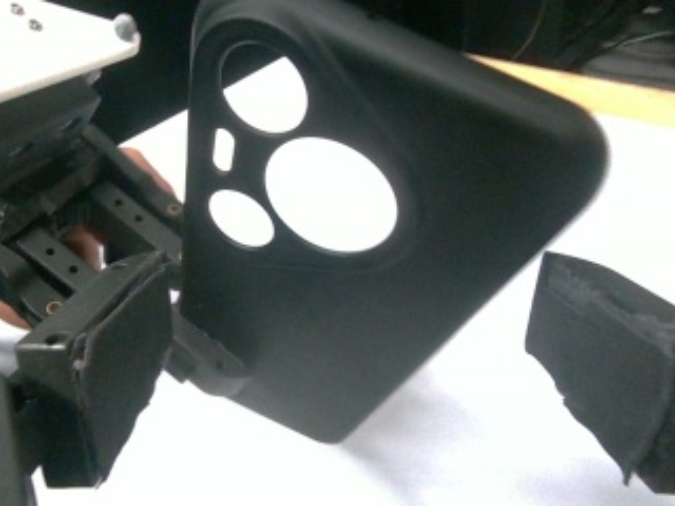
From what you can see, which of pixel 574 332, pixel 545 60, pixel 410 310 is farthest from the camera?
pixel 545 60

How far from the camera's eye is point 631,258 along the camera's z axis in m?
0.293

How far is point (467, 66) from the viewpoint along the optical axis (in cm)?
10.1

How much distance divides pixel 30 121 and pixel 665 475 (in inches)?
7.28

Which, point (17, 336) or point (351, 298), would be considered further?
point (17, 336)

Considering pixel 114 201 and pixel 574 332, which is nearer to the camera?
pixel 574 332

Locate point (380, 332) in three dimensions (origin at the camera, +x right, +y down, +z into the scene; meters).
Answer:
(0.013, 0.025, 0.146)

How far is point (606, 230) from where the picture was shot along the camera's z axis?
1.022 feet

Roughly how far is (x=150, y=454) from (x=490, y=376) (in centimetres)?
19.1

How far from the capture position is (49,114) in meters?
0.151

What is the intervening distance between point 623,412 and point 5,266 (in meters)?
0.169

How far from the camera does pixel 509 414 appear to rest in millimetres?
235

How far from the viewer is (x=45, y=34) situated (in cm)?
13.6

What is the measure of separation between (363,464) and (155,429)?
122 mm

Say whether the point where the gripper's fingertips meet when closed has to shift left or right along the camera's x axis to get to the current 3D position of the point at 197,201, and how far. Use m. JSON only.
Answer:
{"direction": "left", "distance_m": 0.044}

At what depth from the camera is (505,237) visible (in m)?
0.114

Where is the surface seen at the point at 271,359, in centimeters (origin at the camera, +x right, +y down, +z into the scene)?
(-2.5, 4.0, 17.0)

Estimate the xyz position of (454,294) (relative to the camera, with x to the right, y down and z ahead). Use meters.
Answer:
(0.032, 0.011, 0.129)

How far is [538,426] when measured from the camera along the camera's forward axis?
0.229m

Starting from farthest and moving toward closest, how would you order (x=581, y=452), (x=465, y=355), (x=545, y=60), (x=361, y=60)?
(x=545, y=60) → (x=465, y=355) → (x=581, y=452) → (x=361, y=60)

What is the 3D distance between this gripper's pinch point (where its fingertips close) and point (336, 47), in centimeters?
5.3

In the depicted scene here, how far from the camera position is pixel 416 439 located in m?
0.233

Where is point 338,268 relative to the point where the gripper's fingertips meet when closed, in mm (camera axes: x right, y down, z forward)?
(0, -2, 24)

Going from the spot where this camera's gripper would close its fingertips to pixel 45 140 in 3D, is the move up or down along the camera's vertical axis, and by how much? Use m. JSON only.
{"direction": "up", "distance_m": 0.047}

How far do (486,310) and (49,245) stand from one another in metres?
0.232

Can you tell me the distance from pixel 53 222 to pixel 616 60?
2015 millimetres

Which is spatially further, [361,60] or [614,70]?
[614,70]
